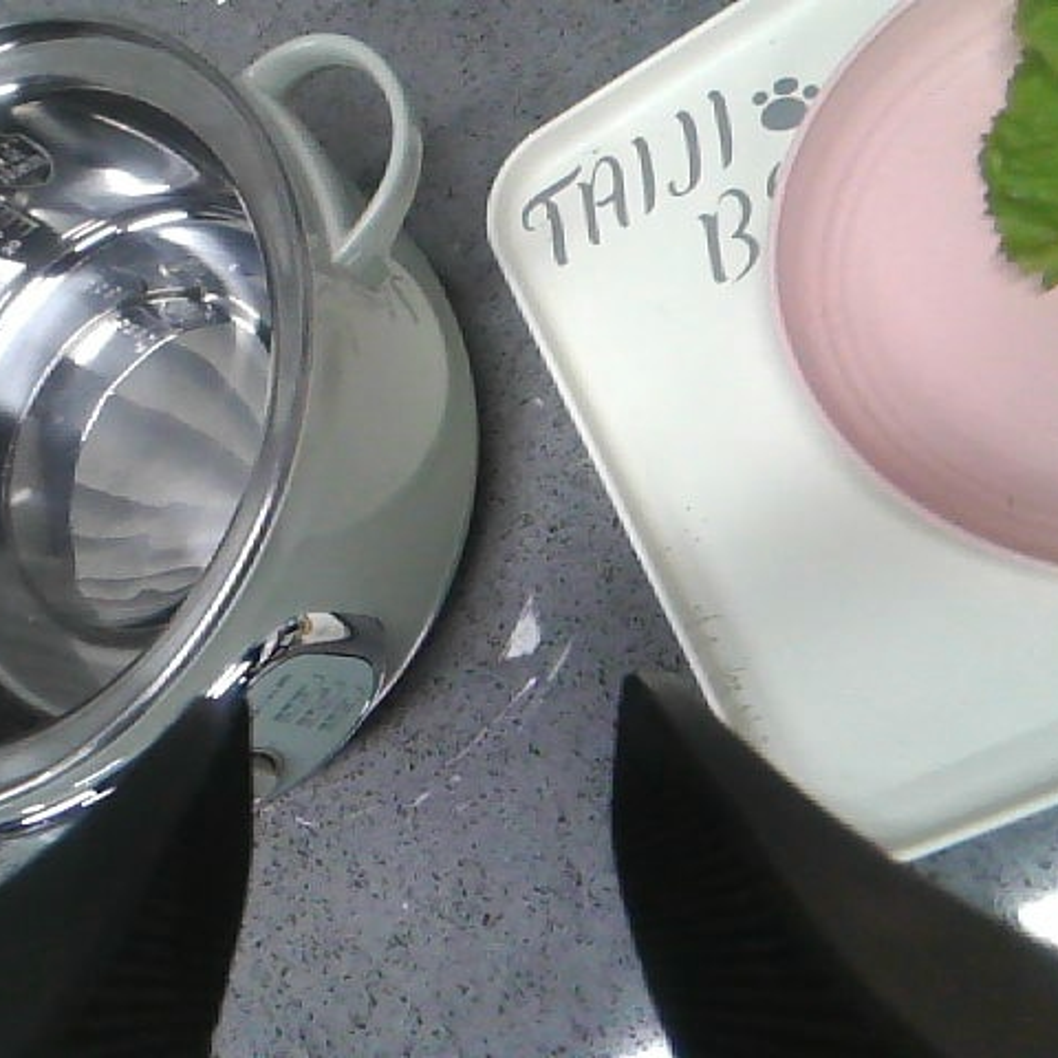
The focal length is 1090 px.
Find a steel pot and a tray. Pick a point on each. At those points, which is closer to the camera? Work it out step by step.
Steel pot: pixel (111, 424), depth ≈ 41.9 cm
Tray: pixel (944, 684), depth ≈ 30.9 cm
Compare the depths: 30.9 < 41.9
Closer: tray
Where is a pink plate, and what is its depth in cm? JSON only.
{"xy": [968, 380], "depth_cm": 32.9}
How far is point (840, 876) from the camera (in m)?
0.079
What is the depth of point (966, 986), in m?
0.064
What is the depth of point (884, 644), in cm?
31.7
